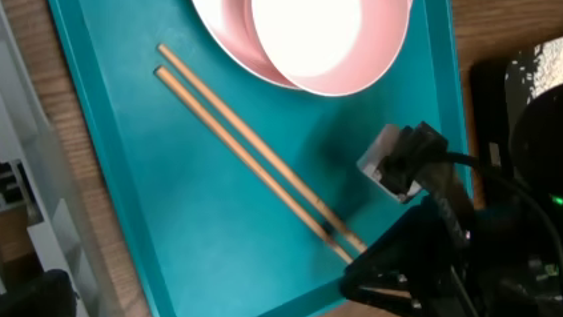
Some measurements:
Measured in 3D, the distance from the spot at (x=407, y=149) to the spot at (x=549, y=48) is thirty centimetres.
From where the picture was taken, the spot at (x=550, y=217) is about twenty-two centimetres away.
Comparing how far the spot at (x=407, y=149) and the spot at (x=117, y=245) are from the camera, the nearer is the spot at (x=407, y=149).
